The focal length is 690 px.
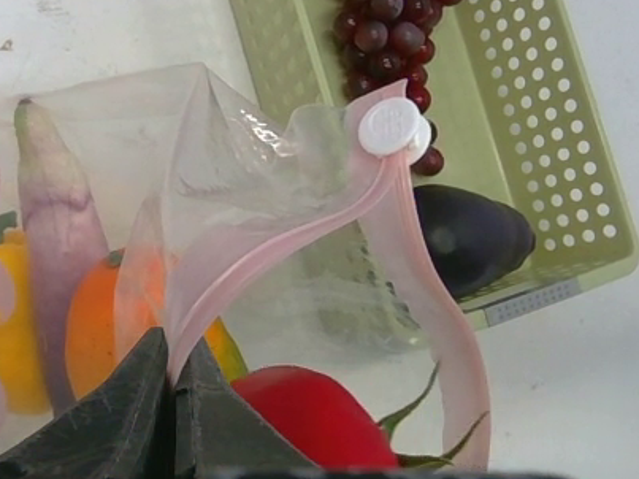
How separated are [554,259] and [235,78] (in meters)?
0.264

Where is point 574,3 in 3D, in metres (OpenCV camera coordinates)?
(0.213, -0.200, 0.637)

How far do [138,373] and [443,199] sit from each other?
343 mm

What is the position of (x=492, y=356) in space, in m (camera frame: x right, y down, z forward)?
(0.121, 0.084, 0.519)

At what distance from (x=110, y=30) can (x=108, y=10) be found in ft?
0.046

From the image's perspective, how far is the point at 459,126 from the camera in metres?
0.543

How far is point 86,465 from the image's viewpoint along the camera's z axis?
0.072 metres

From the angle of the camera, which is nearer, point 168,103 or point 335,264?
point 168,103

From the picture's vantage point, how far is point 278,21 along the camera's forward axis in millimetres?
410

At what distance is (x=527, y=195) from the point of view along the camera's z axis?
1.787ft

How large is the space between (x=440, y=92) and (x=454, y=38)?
49 millimetres

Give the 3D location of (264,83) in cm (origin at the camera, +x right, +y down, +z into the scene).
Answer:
(-3.7, -10.0, 44.6)

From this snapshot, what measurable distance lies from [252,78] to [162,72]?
0.063 meters

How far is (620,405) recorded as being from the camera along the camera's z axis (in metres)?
0.577

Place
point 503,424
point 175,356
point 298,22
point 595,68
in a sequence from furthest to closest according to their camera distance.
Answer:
1. point 595,68
2. point 503,424
3. point 298,22
4. point 175,356

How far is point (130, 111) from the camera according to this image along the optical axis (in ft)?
1.303

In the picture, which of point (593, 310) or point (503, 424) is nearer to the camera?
point (503, 424)

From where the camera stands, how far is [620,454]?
1.861ft

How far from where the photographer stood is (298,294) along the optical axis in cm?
44.6

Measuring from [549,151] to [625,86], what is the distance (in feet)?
0.570

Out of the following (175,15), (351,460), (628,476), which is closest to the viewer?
(351,460)

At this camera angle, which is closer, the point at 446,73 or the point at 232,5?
the point at 232,5

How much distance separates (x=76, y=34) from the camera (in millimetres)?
402
